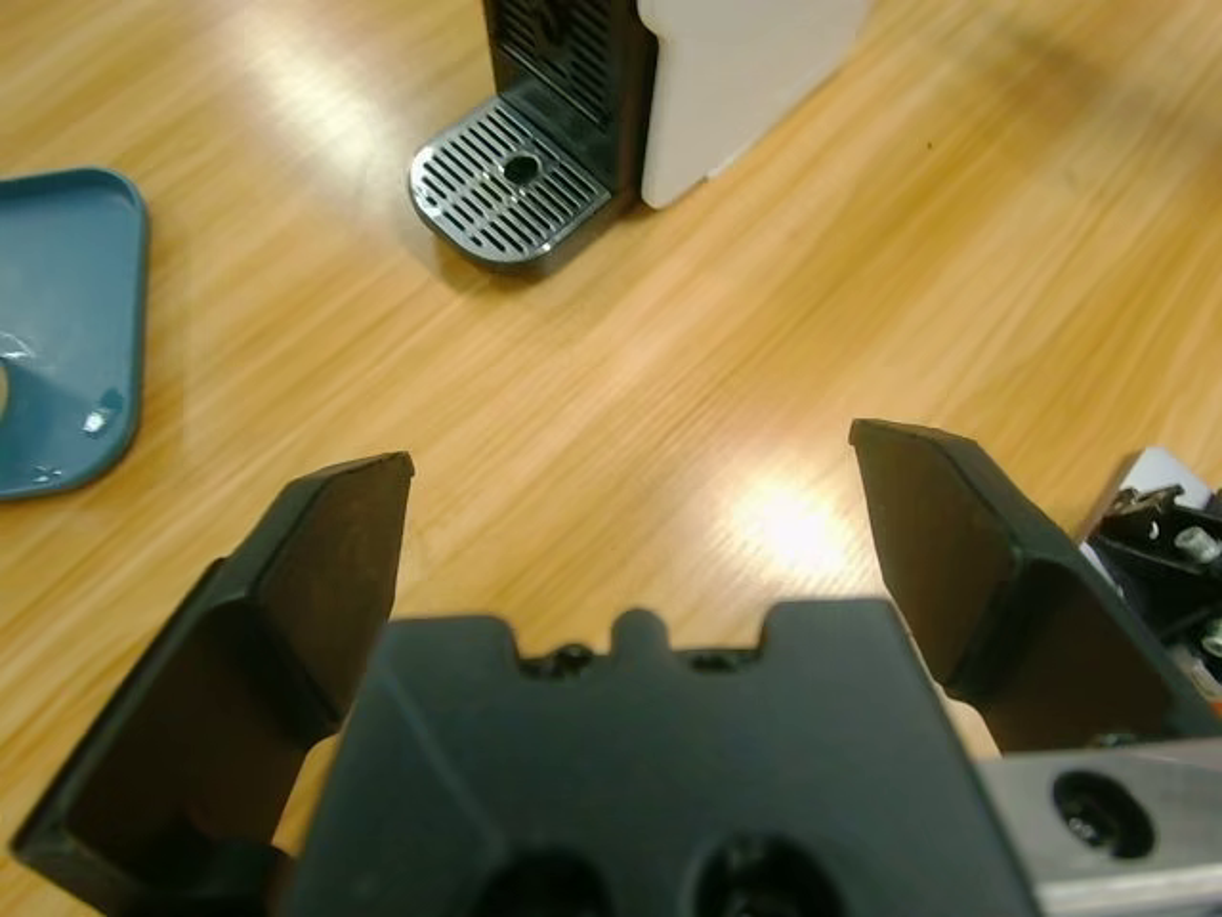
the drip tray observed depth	27.5 cm
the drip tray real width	8.5 cm
